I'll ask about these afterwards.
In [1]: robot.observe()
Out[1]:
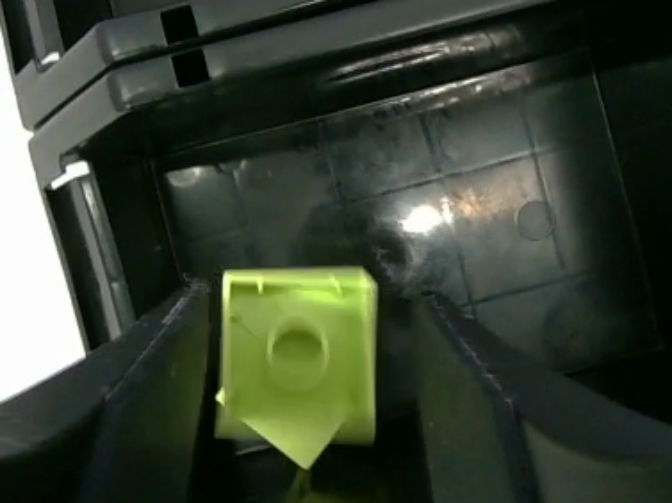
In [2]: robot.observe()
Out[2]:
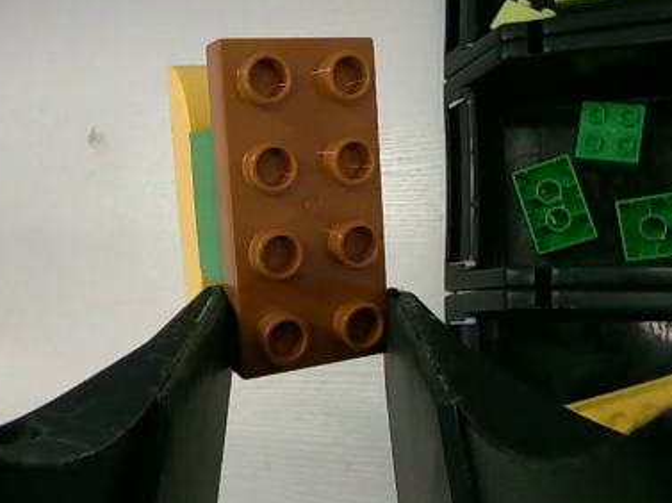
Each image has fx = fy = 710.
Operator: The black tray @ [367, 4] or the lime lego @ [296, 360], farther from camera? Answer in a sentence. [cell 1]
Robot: I think the lime lego.
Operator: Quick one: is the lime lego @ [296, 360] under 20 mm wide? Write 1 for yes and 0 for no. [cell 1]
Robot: 0
